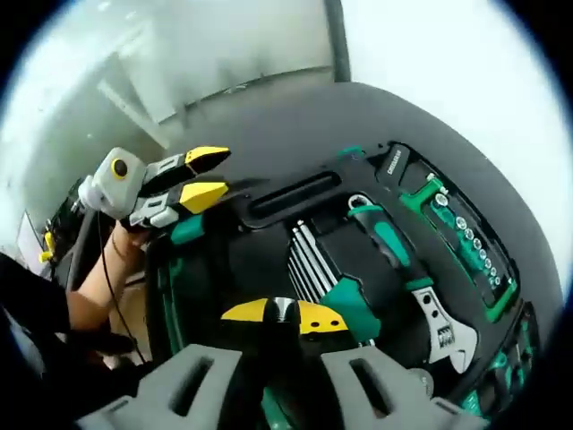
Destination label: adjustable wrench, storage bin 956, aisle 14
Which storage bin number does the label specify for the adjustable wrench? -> The label specifies storage bin 956.
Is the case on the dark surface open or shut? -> The case is open, with its contents exposed.
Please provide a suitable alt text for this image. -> A wrist-camera view shows yellow-tipped grippers around a black and green set of hand tools on a dark table.
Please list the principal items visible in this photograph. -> Tool case, adjustable wrench, sockets, grippers, table
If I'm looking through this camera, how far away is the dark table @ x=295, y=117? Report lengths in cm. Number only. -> 37
